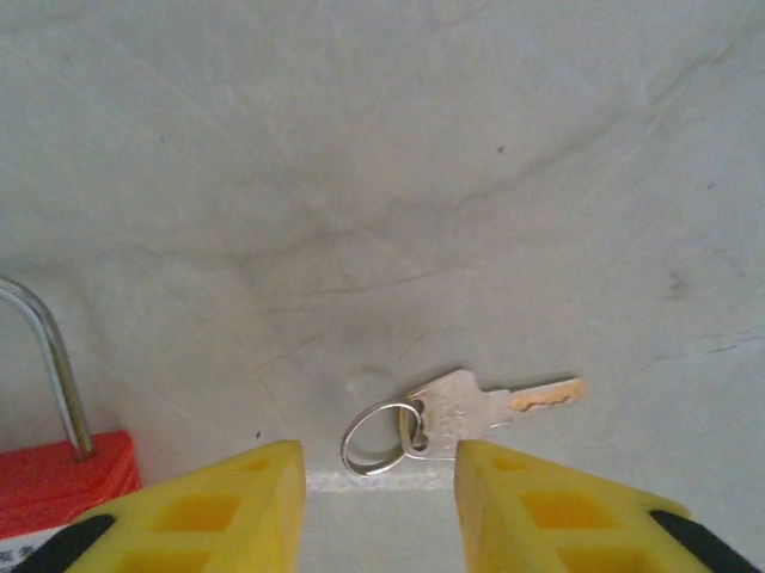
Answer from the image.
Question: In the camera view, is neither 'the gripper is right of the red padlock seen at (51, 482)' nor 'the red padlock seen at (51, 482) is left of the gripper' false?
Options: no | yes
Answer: yes

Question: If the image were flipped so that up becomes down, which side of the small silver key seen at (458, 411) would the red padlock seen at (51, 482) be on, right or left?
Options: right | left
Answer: left

